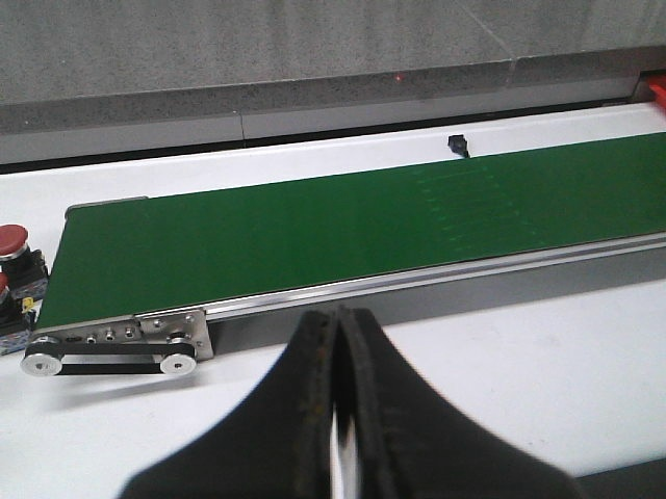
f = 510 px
### Range to the spot at column 616, row 264 in inches? A rough figure will do. Leave out the unit.
21

### Nearer to camera: the spot at column 45, row 28, or the spot at column 214, row 194?
spot at column 214, row 194

### Is it the case that the spot at column 480, row 466 lies farther from the camera than the spot at column 582, row 172?
no

### distance from the spot at column 480, row 466 to the spot at column 582, row 172 in inches? A rough figure will do. Leave out the unit.
21

### What depth would a depth sensor at the camera report for the spot at column 587, row 381 in inches? A rough figure will do. Leave out the unit.
17

### Looking at this photo, what's the depth of the spot at column 502, row 318 in inches? A rough figure will do. Leave out the unit.
19

